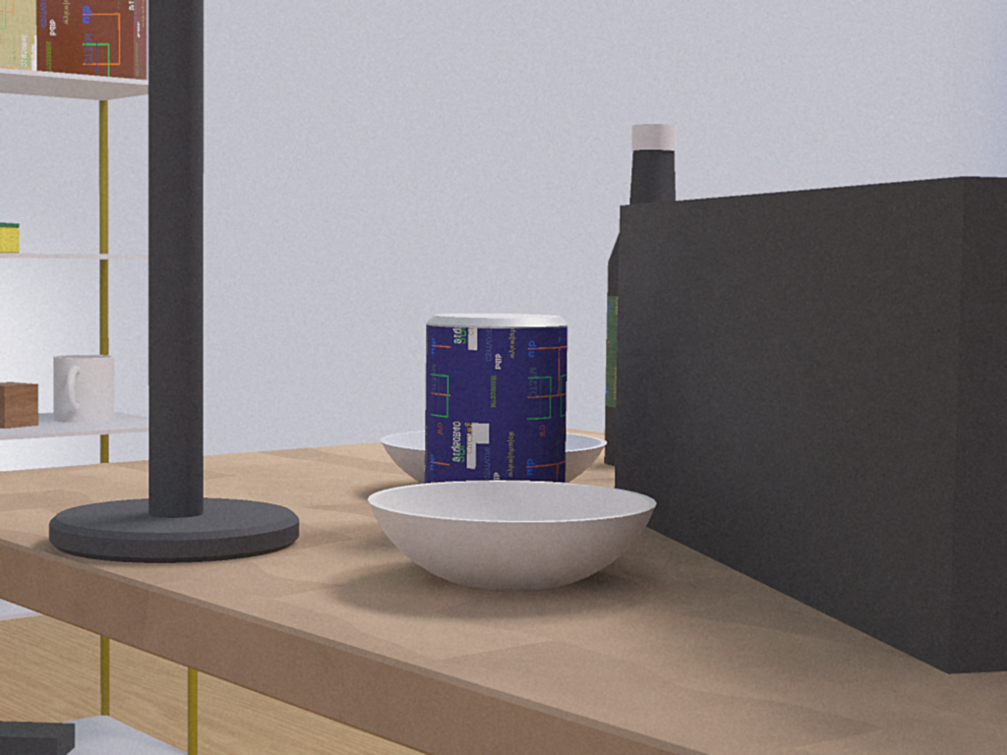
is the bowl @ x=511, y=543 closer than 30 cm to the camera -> No
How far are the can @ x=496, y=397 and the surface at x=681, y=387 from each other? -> About 9.3 cm
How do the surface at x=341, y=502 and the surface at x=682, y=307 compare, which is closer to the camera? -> The surface at x=682, y=307
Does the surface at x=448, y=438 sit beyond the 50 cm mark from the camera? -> Yes
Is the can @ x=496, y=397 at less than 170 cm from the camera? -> Yes
